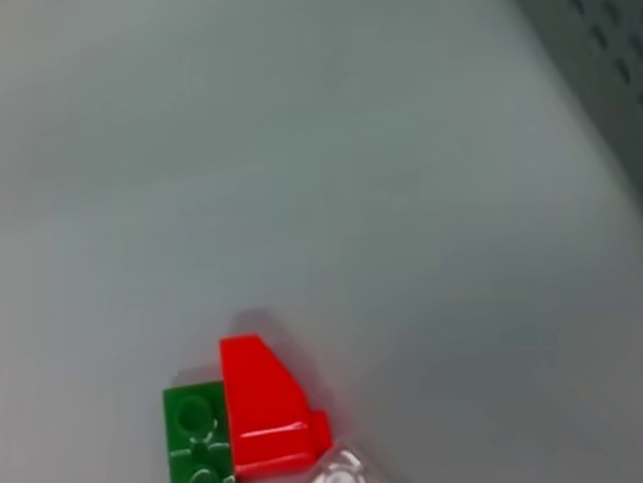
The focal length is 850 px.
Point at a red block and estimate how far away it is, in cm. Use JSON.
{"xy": [277, 437], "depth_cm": 19.6}
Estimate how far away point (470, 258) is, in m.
0.224
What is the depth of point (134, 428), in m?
0.213
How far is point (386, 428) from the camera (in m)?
0.209
